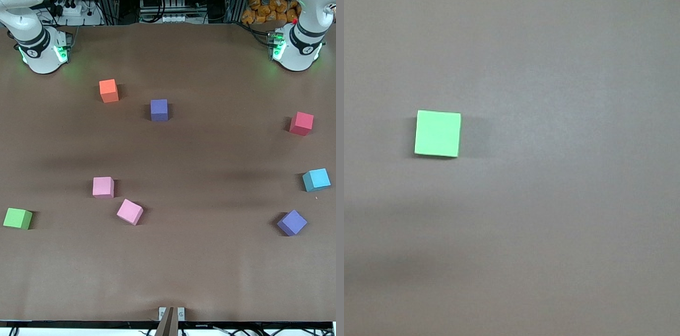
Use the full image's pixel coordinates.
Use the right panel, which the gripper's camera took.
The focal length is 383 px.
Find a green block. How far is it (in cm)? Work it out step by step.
Position in the image: (438, 134)
Edge pixels: (415, 132), (460, 136)
Size in the image = sqrt((460 - 415)^2 + (136 - 132)^2) = 45 px
Physical size: about 6.4 cm
Distance = focal length * physical size / size in the image = 383 * 6.4 / 45 = 54.5 cm
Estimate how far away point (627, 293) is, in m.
0.630
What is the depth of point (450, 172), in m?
0.603
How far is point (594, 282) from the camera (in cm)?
62.7
